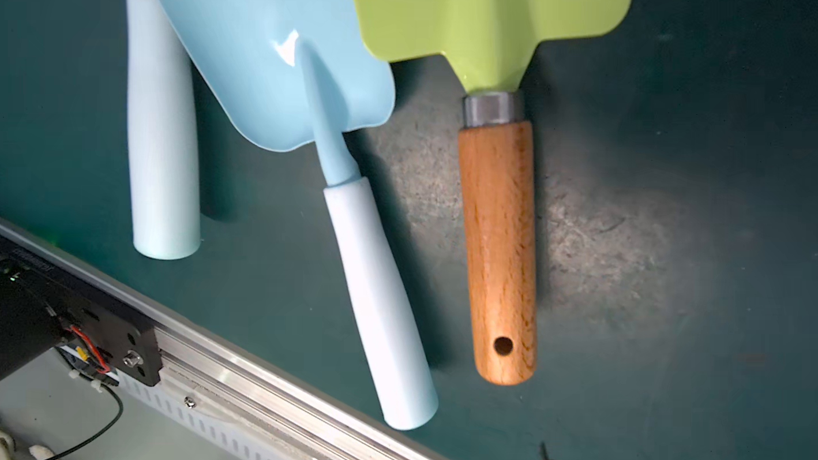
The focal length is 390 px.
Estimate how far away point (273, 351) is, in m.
0.237
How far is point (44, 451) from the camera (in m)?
0.546
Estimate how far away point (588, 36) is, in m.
0.106
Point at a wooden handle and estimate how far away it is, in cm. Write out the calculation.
Pixel: (499, 246)
Opposite edges: (494, 125), (507, 385)
Apparent span = √((507 − 494)² + (385 − 125)²) = 260 px
Physical span ≈ 7.7 cm
Depth = focal length × physical span / apparent span = 390 × 7.7 / 260 = 11.6 cm
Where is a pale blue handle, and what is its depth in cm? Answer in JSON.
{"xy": [382, 306], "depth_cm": 15.3}
